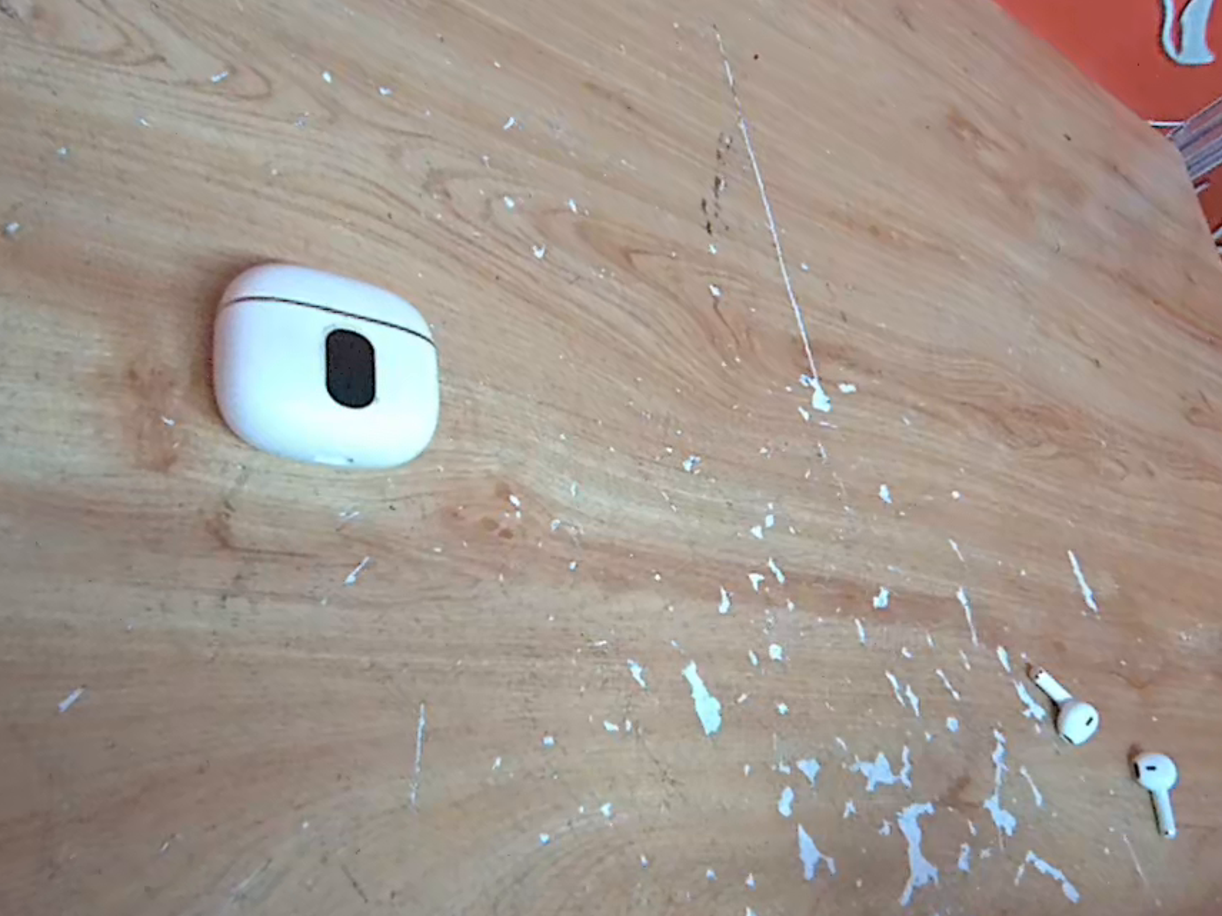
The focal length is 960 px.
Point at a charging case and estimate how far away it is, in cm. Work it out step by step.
Position in the image: (322, 343)
Edges: (215, 348), (437, 388)
Apparent span = √((437 - 215)² + (388 - 348)²) = 226 px
Physical span ≈ 5.2 cm
Distance = focal length · physical span / apparent span = 960 · 5.2 / 226 = 22.1 cm
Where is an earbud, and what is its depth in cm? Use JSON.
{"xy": [1151, 760], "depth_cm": 41.4}
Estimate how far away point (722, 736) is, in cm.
28.7
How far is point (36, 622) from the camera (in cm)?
19.1
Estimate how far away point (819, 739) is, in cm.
31.0
